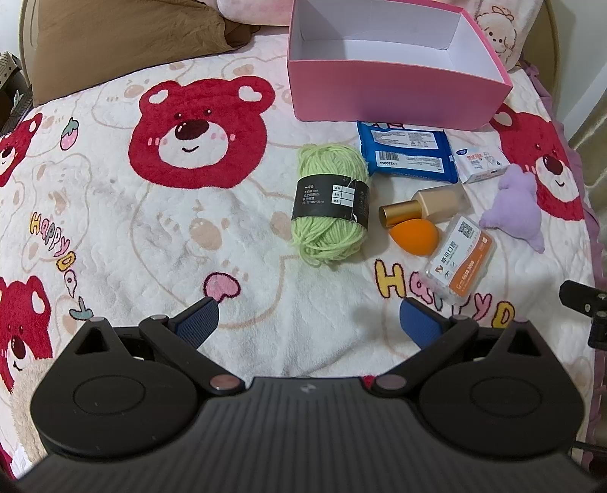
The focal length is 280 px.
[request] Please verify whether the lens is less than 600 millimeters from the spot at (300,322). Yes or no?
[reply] yes
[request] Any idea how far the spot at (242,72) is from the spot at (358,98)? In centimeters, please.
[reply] ~21 centimeters
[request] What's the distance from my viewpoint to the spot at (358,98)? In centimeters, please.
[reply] ~31 centimeters
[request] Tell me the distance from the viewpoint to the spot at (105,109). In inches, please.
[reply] ~16 inches
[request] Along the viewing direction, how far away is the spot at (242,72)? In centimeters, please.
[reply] ~40 centimeters
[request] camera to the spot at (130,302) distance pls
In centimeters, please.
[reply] ~27 centimeters
